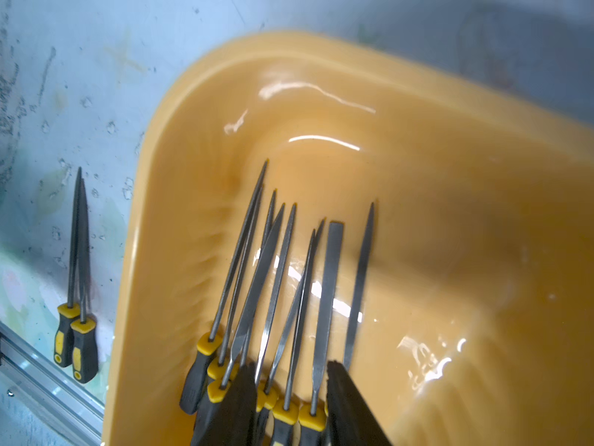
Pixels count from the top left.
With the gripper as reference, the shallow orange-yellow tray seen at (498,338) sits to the right.
